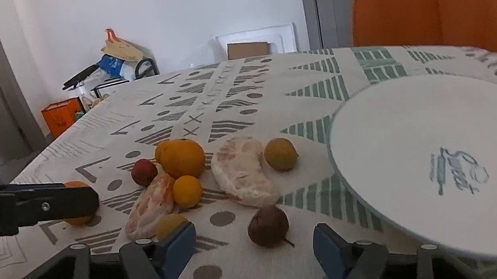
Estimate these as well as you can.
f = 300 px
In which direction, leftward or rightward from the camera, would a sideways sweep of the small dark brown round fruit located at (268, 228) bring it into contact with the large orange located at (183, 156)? leftward
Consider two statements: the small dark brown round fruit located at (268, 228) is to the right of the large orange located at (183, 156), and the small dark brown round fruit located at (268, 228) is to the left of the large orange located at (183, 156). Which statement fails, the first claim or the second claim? the second claim
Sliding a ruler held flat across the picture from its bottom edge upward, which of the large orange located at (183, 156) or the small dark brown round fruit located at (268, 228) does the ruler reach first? the small dark brown round fruit
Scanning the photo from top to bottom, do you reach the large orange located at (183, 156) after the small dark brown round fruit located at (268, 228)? no
